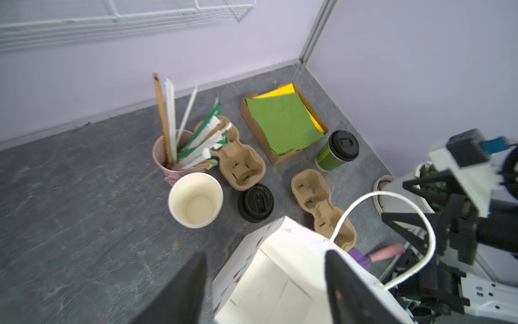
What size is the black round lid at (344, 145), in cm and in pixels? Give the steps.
Physical span ≈ 8.5 cm
Edges: (332, 133), (355, 156)
Apparent span = √((355 − 332)² + (156 − 133)²) = 33 px
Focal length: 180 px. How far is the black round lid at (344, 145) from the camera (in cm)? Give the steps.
Distance from the camera = focal length × physical span ÷ apparent span = 180 × 8.5 ÷ 33 = 46.4 cm
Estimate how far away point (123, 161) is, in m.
0.451
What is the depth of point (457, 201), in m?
0.241
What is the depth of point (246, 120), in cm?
58.2
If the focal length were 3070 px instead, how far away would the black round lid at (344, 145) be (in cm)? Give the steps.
Distance from the camera = focal length × physical span ÷ apparent span = 3070 × 8.5 ÷ 33 = 790.8 cm
